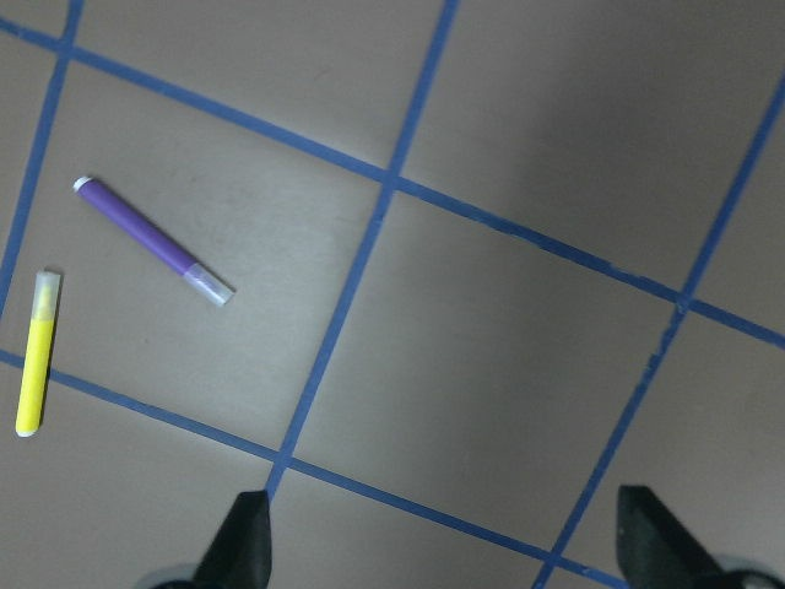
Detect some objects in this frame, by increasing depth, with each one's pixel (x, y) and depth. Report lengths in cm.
1. purple marker: [92, 190], 40.5 cm
2. yellow marker: [41, 330], 42.4 cm

